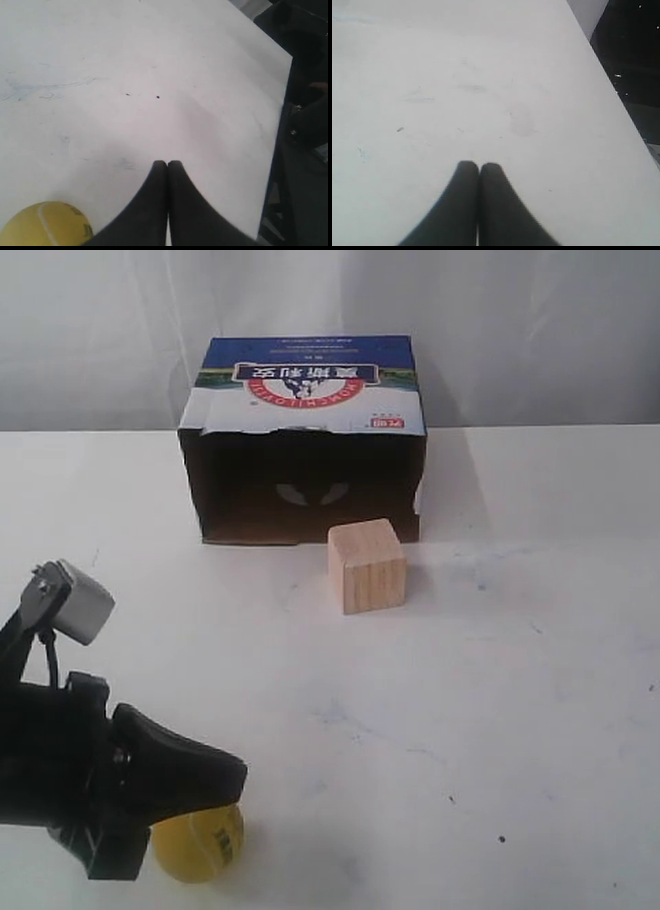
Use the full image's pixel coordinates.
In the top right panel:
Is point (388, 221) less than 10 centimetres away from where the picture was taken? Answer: No
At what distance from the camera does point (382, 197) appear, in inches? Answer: 11.2 inches
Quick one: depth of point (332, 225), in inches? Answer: 10.2 inches
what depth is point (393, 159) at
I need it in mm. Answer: 313 millimetres
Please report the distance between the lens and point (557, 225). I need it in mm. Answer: 305 millimetres
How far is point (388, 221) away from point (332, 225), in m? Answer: 0.036 metres
